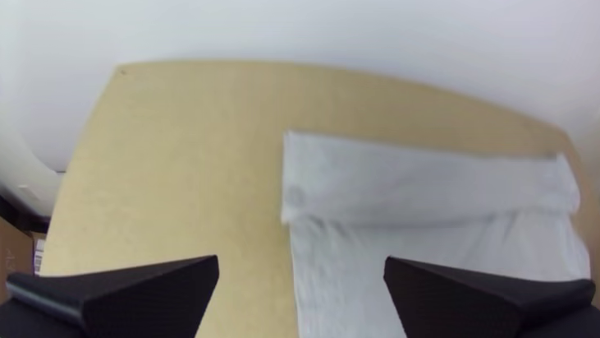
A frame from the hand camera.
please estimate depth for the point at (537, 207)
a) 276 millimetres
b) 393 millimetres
b
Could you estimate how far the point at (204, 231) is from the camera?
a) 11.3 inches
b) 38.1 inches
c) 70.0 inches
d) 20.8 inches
a
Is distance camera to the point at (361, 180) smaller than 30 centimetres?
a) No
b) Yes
a
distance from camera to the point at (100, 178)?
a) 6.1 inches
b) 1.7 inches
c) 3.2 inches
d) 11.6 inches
d
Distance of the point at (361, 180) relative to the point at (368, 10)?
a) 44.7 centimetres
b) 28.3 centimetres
b
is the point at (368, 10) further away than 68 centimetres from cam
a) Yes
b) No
b
